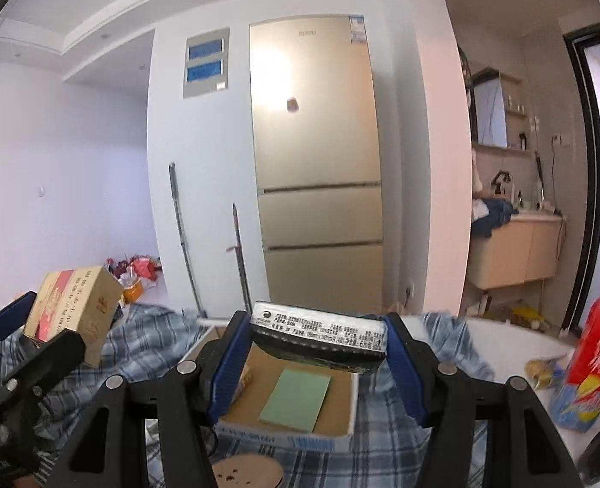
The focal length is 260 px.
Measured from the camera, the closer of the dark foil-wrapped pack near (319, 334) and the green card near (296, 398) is the dark foil-wrapped pack.
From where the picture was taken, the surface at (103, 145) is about 92.5 inches away.
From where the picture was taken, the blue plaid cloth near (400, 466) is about 7.2 inches away.
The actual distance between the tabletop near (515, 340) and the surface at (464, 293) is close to 58.5 inches.
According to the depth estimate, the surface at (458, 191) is 42.6 inches from the camera.
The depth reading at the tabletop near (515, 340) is 13.1 inches.
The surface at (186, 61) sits 55.0 inches from the camera.
